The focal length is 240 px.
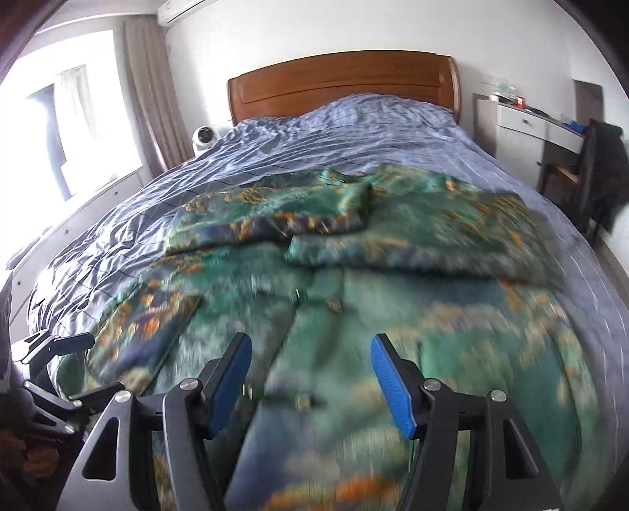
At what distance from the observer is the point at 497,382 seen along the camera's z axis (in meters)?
0.113

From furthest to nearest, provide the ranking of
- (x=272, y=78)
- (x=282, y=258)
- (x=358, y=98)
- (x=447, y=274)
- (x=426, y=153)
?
(x=272, y=78)
(x=358, y=98)
(x=426, y=153)
(x=282, y=258)
(x=447, y=274)

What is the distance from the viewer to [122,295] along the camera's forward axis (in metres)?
0.259

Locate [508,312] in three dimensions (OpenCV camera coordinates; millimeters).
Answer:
(171, 33, 157)

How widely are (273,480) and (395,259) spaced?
0.211 metres

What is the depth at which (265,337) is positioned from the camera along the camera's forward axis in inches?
7.22

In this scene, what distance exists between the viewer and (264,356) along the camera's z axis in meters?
0.170

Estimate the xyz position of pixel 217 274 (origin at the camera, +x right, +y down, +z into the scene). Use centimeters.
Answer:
(-10.5, 0.0, 26.1)

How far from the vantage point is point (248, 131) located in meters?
1.363

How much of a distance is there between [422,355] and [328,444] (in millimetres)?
85

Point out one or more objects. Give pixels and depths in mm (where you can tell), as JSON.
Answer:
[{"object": "large printed garment", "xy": [354, 299], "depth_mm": 203}, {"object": "bed", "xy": [130, 220]}, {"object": "wooden headboard", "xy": [342, 83], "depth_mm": 1328}]

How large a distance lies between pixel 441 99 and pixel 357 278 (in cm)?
179.6

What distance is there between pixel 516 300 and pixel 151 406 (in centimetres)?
27.0

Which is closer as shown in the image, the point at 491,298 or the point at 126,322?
the point at 491,298

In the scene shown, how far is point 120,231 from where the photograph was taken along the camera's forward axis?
49.9 cm

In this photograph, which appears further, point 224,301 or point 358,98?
point 358,98

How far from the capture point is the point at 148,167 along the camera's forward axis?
1867 mm

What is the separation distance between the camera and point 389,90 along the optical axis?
127.1cm
